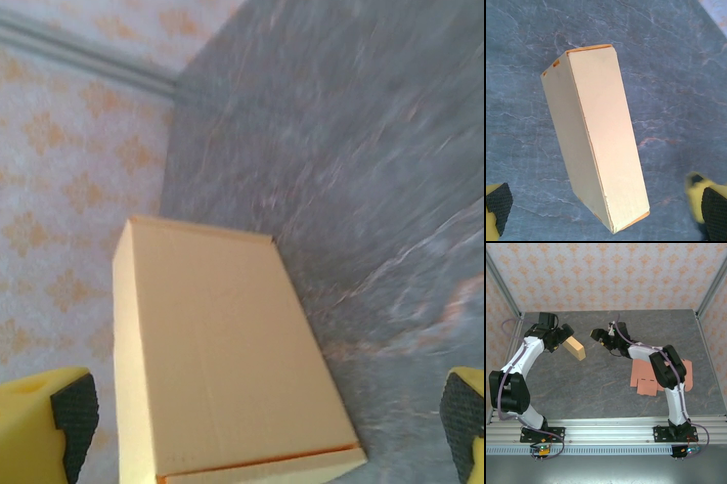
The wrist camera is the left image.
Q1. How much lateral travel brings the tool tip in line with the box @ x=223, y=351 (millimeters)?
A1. Seen from the wrist camera, the box @ x=223, y=351 is offset from the fingertips by 22 millimeters to the left.

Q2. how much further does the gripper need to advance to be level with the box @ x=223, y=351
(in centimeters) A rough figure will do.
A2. The fingertips would draw even with the box @ x=223, y=351 after a forward move of 8 centimeters.

